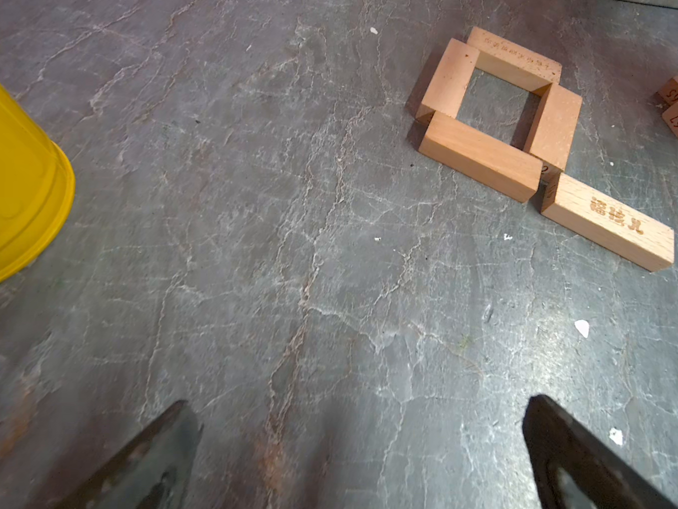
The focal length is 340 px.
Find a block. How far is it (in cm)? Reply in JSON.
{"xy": [583, 209], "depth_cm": 20.8}
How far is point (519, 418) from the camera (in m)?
0.163
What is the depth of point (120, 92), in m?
0.208
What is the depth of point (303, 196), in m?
0.197
